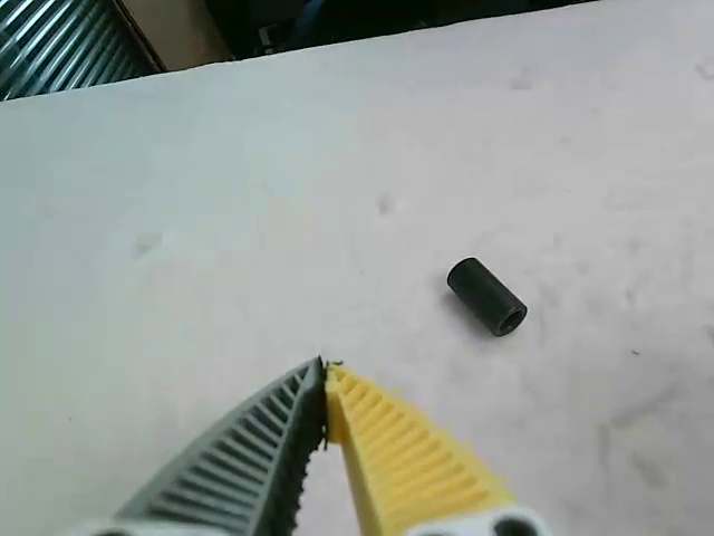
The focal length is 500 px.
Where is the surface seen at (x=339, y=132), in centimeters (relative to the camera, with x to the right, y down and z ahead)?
(-1.2, -9.1, 33.2)

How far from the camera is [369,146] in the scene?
0.317 metres

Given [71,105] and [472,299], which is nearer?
[472,299]

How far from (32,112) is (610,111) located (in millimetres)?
440

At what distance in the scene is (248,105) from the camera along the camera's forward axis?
1.222 ft

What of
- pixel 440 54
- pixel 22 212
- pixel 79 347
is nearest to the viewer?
pixel 79 347

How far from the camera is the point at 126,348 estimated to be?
0.244 meters

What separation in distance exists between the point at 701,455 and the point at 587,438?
3.7 centimetres

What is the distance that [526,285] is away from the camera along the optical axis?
231mm

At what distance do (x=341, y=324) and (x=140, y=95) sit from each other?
0.965 ft

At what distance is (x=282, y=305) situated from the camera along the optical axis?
0.246 m

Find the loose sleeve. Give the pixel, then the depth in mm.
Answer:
(488, 296), 213 mm

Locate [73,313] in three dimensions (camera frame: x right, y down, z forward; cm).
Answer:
(-14.9, 2.2, 26.5)

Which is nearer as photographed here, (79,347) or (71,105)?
(79,347)

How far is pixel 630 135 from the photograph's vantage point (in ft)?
0.933

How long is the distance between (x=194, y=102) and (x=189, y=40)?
86.4 cm

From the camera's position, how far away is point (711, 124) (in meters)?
0.280

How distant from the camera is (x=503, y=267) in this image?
0.240 meters
